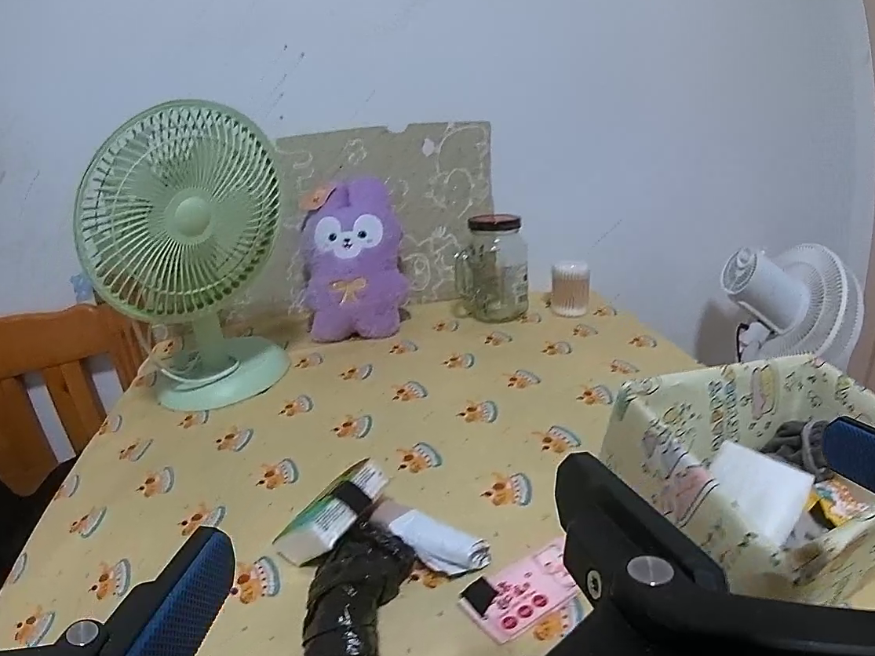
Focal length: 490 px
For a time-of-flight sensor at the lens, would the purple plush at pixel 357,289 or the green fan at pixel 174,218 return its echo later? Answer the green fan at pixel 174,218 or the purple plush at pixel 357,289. the purple plush
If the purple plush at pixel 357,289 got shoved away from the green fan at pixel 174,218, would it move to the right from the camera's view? yes
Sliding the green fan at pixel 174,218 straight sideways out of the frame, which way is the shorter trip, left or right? left
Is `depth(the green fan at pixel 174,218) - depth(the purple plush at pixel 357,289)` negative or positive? negative
